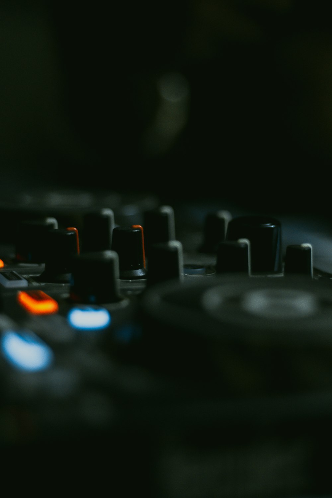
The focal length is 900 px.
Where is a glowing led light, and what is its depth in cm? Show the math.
Position in the image: (89, 317)
Opposite edges: (67, 316), (110, 319)
Apparent size = √((110 - 67)² + (319 - 316)²) = 43 px
Physical size ≈ 1.4 cm
Distance from the camera = focal length · physical size / apparent size = 900 · 1.4 / 43 = 29.3 cm
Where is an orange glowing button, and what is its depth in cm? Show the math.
Position in the image: (37, 302)
Opposite edges: (17, 295), (58, 308)
Apparent size = √((58 - 17)² + (308 - 295)²) = 43 px
Physical size ≈ 1.5 cm
Distance from the camera = focal length · physical size / apparent size = 900 · 1.5 / 43 = 31.4 cm
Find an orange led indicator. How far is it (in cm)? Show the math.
Position in the image: (143, 247)
Opposite edges: (138, 224), (145, 267)
Apparent size = √((145 - 138)² + (267 - 224)²) = 44 px
Physical size ≈ 1.7 cm
Distance from the camera = focal length · physical size / apparent size = 900 · 1.7 / 44 = 34.8 cm
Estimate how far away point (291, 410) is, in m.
0.244
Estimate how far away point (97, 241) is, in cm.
39.1
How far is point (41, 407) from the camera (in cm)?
24.2
